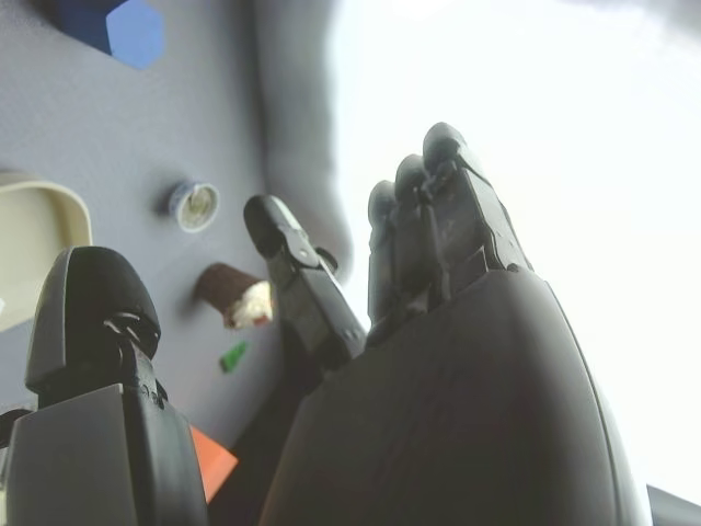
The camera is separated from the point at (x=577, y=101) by 22.7 centimeters.
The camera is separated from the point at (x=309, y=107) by 30.5 centimeters.
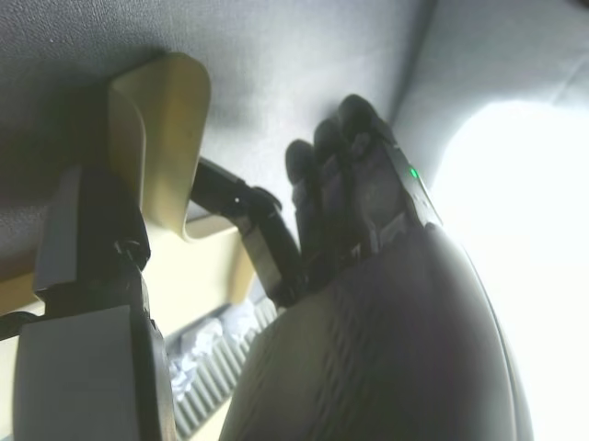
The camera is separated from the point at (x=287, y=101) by 18.8 centimeters.
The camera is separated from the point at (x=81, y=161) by 11.3 centimeters.
